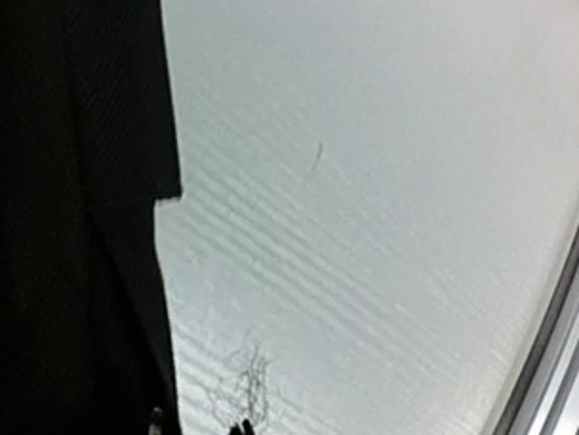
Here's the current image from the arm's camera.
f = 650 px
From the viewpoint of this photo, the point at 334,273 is 23.4 centimetres away.
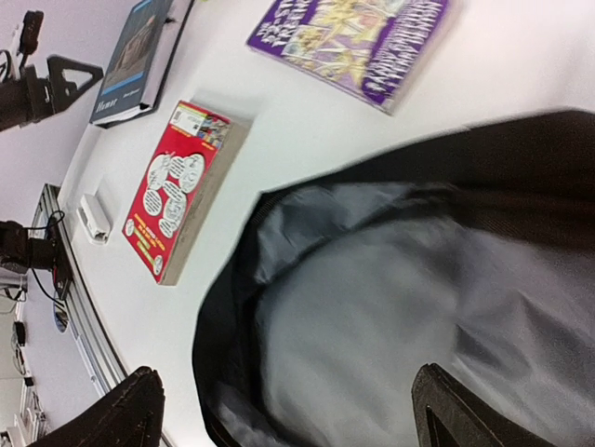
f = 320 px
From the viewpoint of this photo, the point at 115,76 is 46.4 centimetres away.
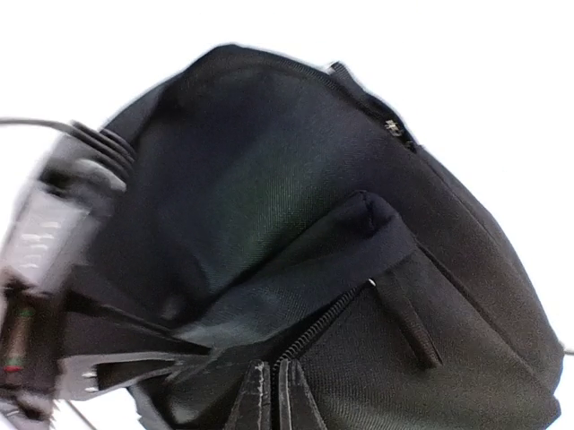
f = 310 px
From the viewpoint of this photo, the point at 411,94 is 26.5 centimetres away.
